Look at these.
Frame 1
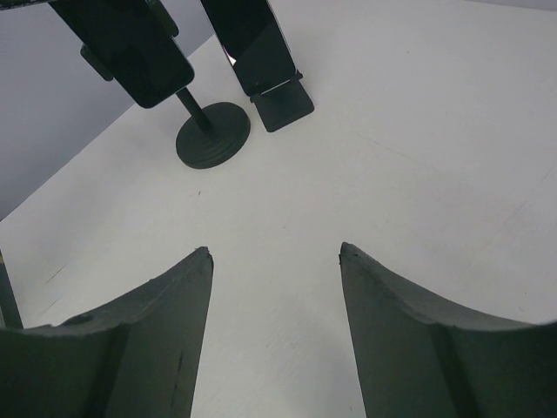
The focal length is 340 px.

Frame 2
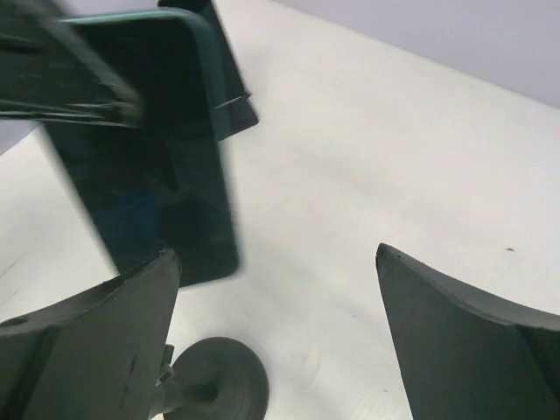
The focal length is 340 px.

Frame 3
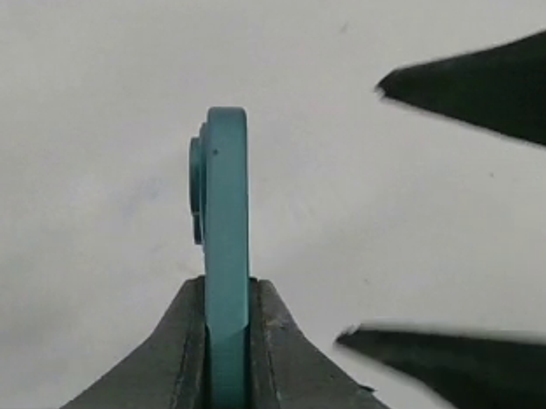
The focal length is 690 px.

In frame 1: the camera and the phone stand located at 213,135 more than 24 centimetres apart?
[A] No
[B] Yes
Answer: B
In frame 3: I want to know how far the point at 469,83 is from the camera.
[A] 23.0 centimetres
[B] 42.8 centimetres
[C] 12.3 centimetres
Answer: A
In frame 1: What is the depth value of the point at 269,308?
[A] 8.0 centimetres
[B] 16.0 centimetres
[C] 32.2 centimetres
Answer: C
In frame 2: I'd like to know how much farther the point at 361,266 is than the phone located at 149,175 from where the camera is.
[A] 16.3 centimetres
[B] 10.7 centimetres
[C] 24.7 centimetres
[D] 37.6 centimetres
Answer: C
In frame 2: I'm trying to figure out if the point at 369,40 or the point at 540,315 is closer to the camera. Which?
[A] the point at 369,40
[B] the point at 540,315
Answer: B
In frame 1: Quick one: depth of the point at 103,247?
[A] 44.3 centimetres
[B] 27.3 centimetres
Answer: A
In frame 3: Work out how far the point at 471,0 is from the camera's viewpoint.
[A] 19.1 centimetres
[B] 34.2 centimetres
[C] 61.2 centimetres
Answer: C
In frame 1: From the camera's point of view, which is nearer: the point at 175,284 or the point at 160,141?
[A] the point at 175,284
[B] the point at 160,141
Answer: A
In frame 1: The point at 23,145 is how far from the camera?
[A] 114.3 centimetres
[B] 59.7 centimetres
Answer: B
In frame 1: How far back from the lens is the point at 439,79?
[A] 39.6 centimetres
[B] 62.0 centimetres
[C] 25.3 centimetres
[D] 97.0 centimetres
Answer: A
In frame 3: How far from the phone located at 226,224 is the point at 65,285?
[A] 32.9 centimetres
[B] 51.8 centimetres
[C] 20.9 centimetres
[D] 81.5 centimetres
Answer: A
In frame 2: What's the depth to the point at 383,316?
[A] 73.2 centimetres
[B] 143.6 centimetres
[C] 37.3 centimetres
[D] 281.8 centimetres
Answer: C
